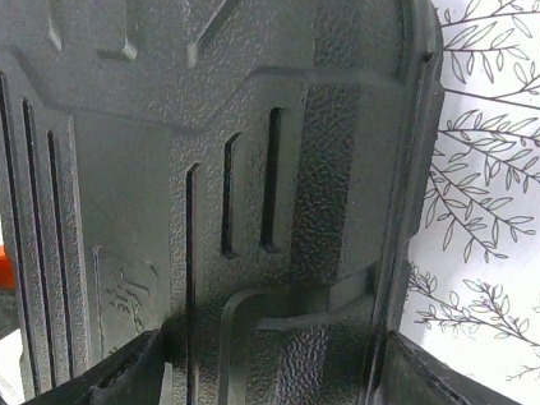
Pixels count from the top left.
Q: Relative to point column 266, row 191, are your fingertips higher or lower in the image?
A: The fingertips are lower in the image.
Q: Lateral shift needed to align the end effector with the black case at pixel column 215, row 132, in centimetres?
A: Should be 1.3 cm left.
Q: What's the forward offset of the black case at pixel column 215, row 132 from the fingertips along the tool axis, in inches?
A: Roughly 0.5 in ahead of the tips.
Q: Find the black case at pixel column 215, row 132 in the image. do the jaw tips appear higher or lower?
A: In the image, the jaw tips appear lower than the black case at pixel column 215, row 132.
